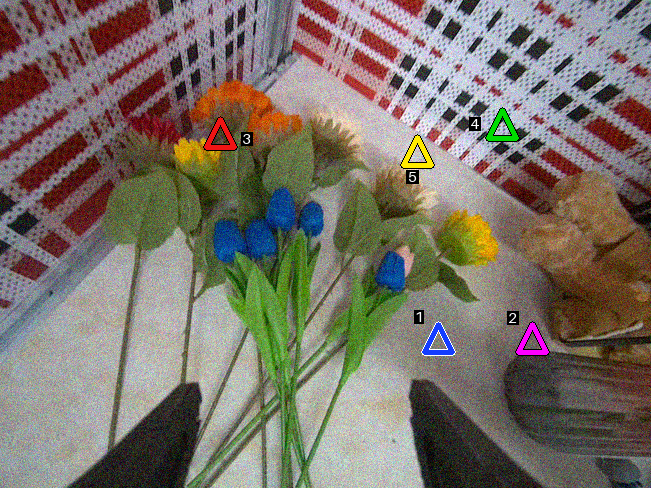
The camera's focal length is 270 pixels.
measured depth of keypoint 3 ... 0.34 m
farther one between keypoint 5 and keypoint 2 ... keypoint 5
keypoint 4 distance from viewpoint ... 0.49 m
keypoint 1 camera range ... 0.38 m
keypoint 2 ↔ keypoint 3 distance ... 0.51 m
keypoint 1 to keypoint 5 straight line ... 0.30 m
